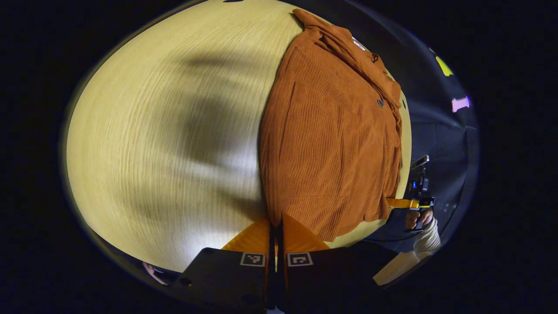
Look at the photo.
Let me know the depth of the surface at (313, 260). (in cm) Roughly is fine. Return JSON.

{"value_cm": 6}

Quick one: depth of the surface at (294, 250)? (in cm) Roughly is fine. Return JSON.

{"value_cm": 8}

